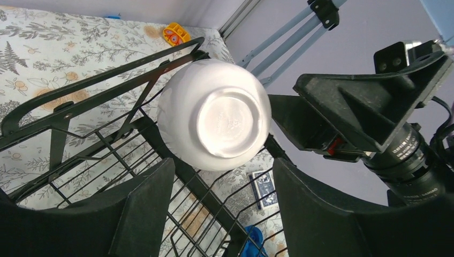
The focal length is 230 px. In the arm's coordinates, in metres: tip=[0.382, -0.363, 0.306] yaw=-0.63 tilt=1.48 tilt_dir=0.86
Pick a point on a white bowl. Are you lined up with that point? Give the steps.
White bowl: at (213, 120)
Spot straight below the gripper: (107, 226)
Offset right in the image ~ 0.002 m
Offset up in the image ~ 0.043 m
Image right, in the arm's axes = (cos(yaw), sin(yaw)) = (cos(-0.63), sin(-0.63)) = (0.808, -0.589)
Image up, in the arm's axes = (-sin(yaw), cos(yaw)) = (0.589, 0.808)
Move = offset right * image right + offset up * image up = 0.002 * (0.808, -0.589) + 0.043 * (0.589, 0.808) = (0.027, 0.034) m
Target = tip + move = (0.382, -0.363) + (0.027, 0.034) = (0.409, -0.329) m
Length of the move = sqrt(0.027**2 + 0.034**2) = 0.043 m
Lined up (within 0.02 m)? 0.043 >= 0.02, so no
